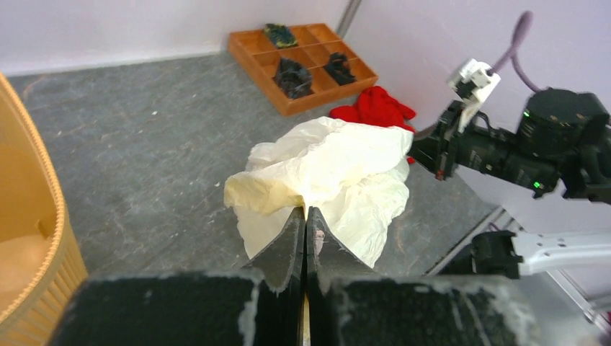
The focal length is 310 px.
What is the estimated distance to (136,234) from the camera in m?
0.48

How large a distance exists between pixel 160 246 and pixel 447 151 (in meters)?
0.44

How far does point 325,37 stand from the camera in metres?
0.96

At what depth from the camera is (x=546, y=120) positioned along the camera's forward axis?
307 millimetres

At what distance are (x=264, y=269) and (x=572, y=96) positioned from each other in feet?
1.25

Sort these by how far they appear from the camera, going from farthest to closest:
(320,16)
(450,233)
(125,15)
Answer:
(320,16) > (450,233) > (125,15)

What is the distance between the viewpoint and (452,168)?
41.9 cm

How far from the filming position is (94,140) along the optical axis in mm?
542

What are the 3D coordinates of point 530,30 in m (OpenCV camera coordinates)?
(0.476, -0.310, 0.666)

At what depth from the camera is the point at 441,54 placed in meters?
0.82

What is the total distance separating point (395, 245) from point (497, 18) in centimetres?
56.5

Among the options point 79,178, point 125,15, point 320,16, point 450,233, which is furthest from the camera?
point 320,16

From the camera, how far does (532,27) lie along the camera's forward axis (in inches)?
26.10

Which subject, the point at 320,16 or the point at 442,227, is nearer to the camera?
the point at 442,227

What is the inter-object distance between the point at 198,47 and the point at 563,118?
74.5 centimetres

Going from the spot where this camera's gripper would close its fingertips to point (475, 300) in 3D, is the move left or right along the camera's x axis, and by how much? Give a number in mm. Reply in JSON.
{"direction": "right", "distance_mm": 19}

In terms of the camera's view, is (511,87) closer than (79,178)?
No

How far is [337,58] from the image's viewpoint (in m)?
0.84

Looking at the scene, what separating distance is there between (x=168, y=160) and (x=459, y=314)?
60.6 centimetres

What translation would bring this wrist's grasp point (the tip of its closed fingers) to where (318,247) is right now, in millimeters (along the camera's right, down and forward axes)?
(4, 3, -56)

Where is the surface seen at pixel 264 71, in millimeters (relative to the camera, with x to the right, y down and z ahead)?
(-110, -245, 738)

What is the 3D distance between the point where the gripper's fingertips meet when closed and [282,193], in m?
0.02

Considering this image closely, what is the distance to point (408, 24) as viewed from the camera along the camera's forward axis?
0.86 metres

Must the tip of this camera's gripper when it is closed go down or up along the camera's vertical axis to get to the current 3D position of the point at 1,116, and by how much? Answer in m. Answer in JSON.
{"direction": "up", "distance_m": 0.065}

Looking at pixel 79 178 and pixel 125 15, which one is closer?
pixel 79 178

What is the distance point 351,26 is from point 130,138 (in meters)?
0.76

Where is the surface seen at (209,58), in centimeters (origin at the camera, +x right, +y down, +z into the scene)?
(-25.0, -28.5, 76.6)
